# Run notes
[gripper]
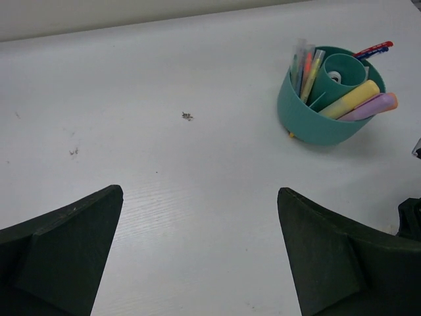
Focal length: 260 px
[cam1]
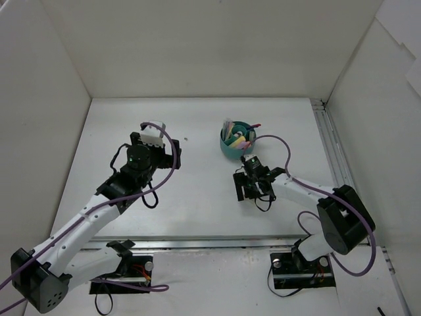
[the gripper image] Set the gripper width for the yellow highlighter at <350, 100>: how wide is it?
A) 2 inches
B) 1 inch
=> B) 1 inch
